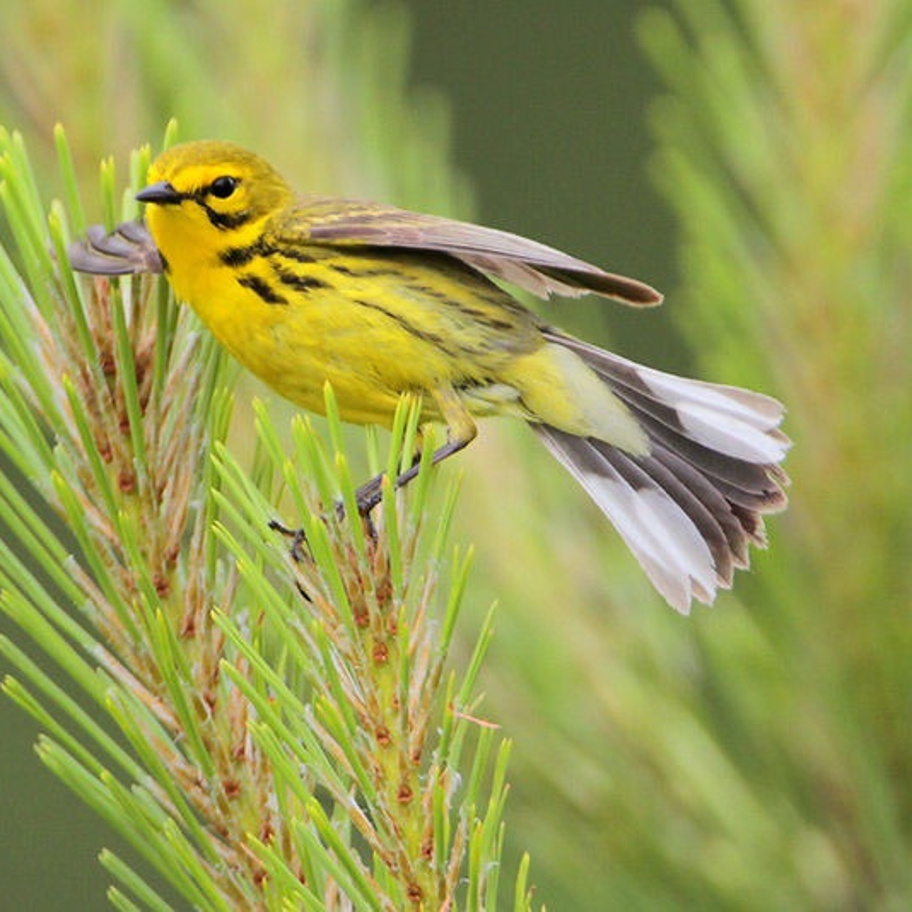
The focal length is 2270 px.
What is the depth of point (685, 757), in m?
0.275
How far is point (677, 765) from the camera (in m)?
0.275
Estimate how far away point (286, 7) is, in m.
0.323
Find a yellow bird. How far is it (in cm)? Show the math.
Position in the image: (456, 347)
Edge pixels: (139, 193), (779, 506)
Apparent span = √((779 − 139)² + (506 − 193)²) = 712 px
Actual span ≈ 10.2 cm
Distance = focal length × actual span / apparent span = 2270 × 10.2 / 712 = 32.5 cm
